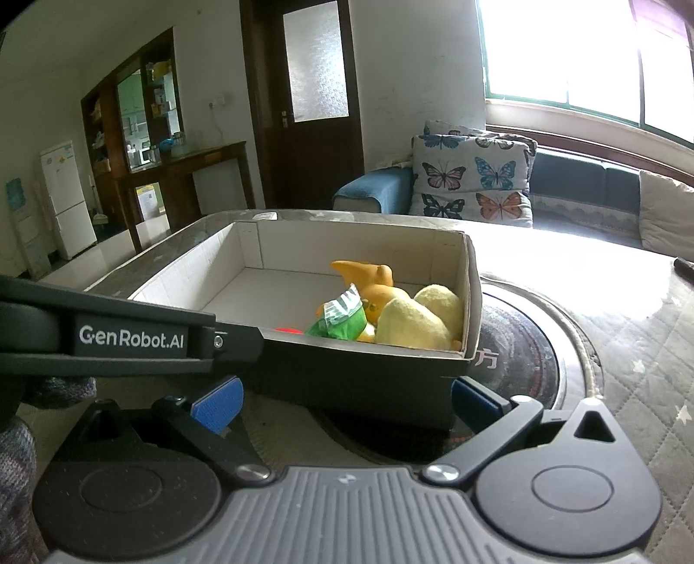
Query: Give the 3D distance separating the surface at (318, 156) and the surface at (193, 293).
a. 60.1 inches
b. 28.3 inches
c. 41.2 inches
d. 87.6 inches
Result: d
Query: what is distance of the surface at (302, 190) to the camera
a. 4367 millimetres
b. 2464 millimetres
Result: b
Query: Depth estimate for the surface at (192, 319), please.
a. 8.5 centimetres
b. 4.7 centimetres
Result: a
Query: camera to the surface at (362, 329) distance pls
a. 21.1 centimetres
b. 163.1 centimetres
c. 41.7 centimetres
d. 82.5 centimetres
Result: a
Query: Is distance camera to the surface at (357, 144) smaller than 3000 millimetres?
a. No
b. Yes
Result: b
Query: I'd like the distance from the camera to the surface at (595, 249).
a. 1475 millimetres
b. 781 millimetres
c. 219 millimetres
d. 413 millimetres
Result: d
